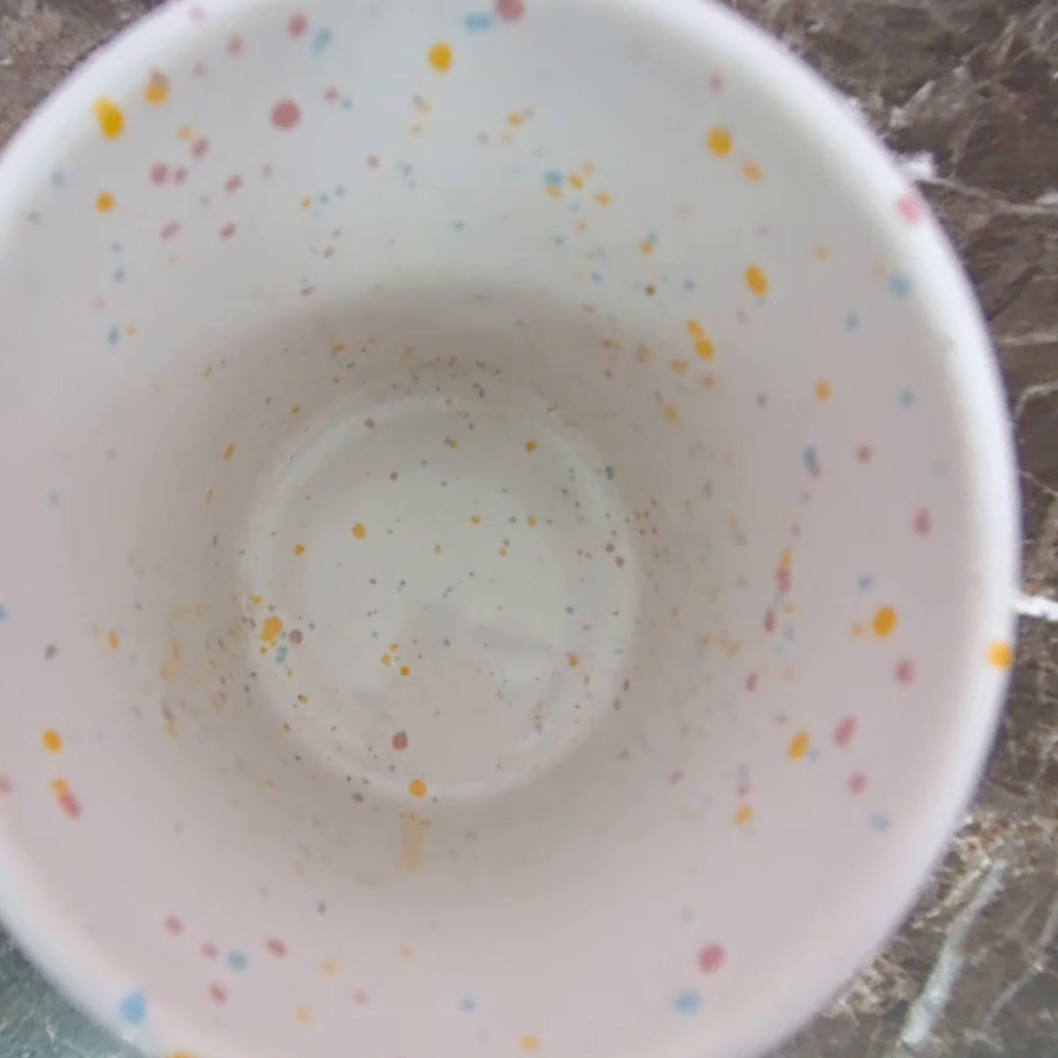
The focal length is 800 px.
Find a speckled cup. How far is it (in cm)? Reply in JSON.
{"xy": [448, 478], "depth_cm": 13.9}
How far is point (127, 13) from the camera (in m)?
0.17
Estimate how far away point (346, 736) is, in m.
0.14
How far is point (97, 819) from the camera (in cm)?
7.1
